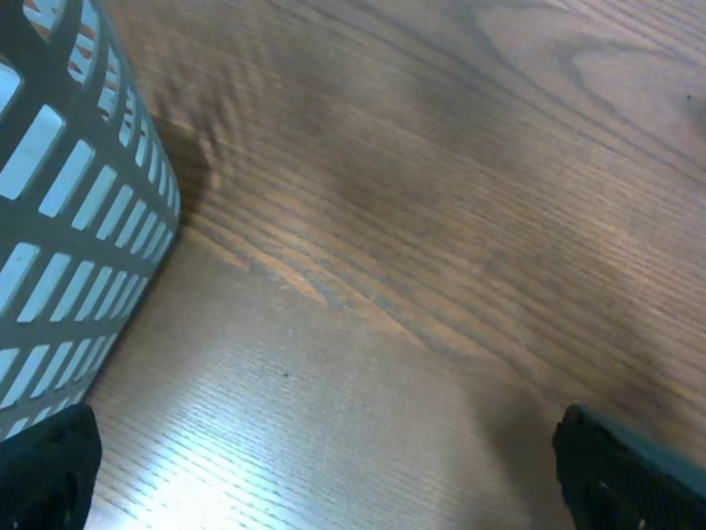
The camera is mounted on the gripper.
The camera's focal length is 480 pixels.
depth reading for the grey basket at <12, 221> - 0.124 meters
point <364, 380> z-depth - 0.328 meters
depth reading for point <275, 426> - 0.318 meters
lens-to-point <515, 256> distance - 0.350 meters
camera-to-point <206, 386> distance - 0.317 meters
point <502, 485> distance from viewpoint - 0.326 meters
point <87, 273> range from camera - 0.185 meters
